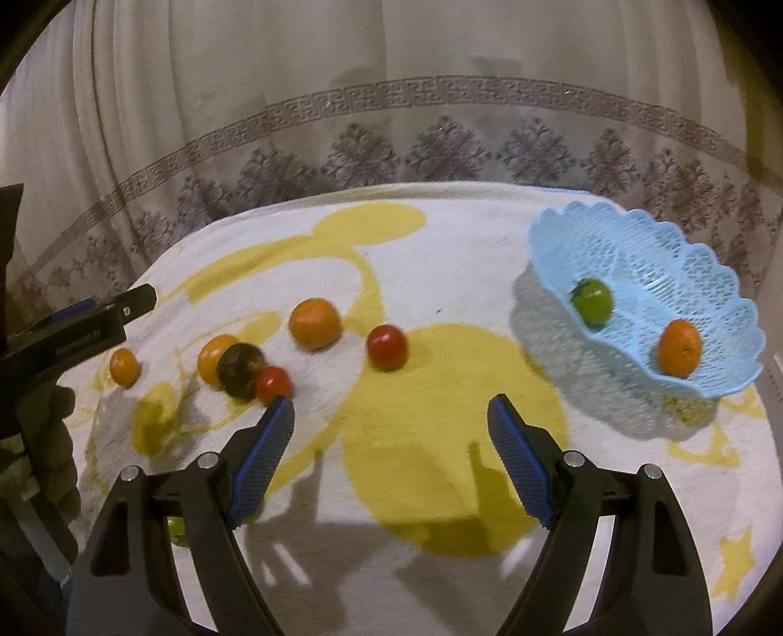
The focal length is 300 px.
Question: Should a rope on the green tomato at pixel (591,297) be pulled rightwards to centre it in the frame?
Answer: No

Question: If someone meant to list the green tomato at pixel (591,297) and the small red tomato at pixel (387,343) from right to left but mistakenly went left to right, which would they name first, the green tomato at pixel (591,297) or the small red tomato at pixel (387,343)?
Answer: The small red tomato

Question: To slide the dark brown fruit at pixel (240,363) toward the centre of the photo, which side of it should I push, right or left?
Answer: Left

Question: Seen from the reverse side of a transparent slide of this photo, which side of the dark brown fruit at pixel (240,363) is the small red tomato at pixel (387,343) on: left or right?
Answer: Left

